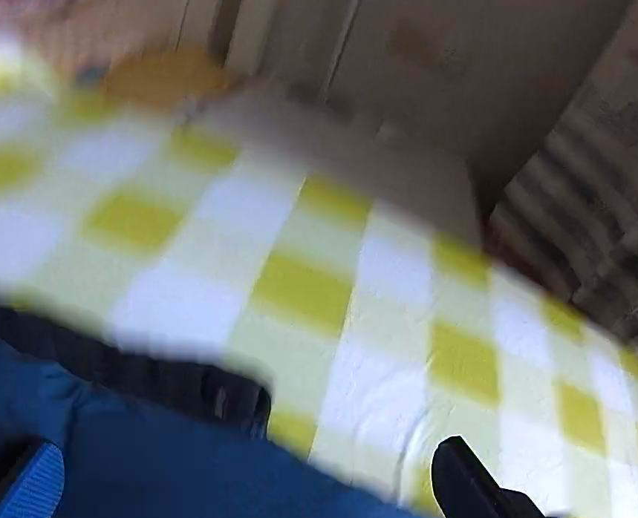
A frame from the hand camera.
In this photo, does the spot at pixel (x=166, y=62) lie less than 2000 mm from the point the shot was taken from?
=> yes
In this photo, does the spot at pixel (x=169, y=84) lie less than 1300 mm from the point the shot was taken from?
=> yes
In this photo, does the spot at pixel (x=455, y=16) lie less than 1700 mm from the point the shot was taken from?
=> yes
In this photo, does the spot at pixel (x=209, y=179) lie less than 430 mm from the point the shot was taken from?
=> yes
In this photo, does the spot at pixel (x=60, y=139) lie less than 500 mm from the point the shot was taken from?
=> yes
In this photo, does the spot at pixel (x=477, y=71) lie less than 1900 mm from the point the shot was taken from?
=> yes
